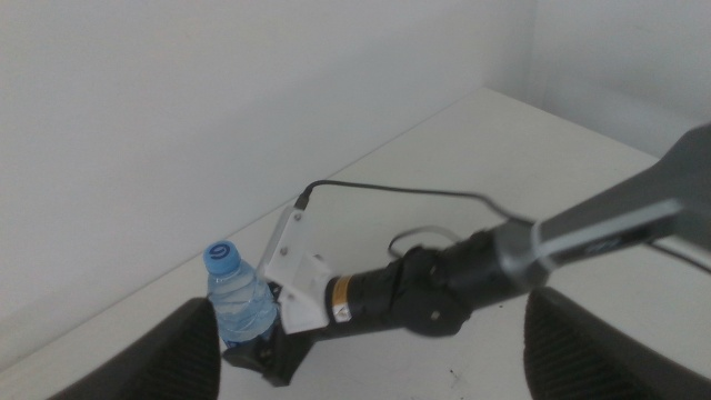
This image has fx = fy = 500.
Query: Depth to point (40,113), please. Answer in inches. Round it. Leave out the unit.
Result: 19
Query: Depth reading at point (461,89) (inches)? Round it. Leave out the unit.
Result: 36
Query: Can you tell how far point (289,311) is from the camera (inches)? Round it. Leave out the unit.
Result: 18
